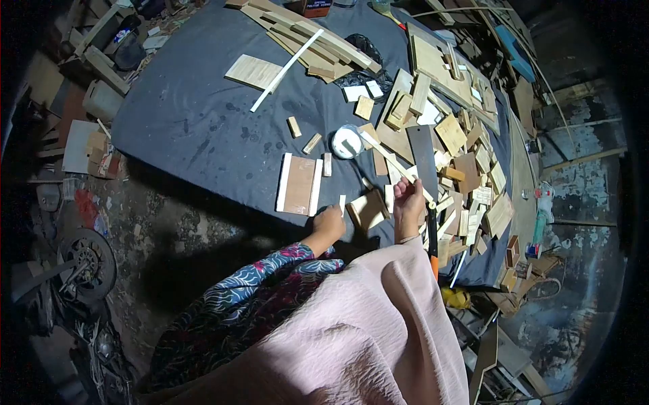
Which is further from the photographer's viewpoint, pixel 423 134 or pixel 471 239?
pixel 471 239

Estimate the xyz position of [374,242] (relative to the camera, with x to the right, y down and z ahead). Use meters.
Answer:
(0.169, 0.113, 0.592)

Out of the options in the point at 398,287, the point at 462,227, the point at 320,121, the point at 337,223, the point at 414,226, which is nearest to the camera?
the point at 398,287

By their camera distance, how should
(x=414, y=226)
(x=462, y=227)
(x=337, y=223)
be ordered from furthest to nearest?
(x=462, y=227) → (x=337, y=223) → (x=414, y=226)

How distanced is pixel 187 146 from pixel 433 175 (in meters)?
0.748

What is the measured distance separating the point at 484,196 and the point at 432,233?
317mm

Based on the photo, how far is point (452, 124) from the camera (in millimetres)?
596

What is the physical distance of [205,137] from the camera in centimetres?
49.2

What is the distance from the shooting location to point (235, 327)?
0.631ft

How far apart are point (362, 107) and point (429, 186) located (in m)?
0.332

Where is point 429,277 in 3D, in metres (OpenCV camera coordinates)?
(0.236, 0.155, 0.370)

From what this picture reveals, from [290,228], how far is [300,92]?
2.854 ft

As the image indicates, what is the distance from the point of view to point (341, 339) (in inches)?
6.89

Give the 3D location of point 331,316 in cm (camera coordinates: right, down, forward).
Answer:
(1.6, 12.4, 20.5)

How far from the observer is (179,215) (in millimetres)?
1161

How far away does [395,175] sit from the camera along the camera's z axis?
23.63 inches

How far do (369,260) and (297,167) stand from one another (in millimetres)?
307

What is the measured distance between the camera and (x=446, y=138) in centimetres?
60.0

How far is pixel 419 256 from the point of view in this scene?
38.2 cm

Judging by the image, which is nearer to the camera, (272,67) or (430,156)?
(272,67)

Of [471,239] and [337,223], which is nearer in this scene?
[337,223]

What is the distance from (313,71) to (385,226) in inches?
20.83

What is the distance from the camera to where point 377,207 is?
23.49 inches
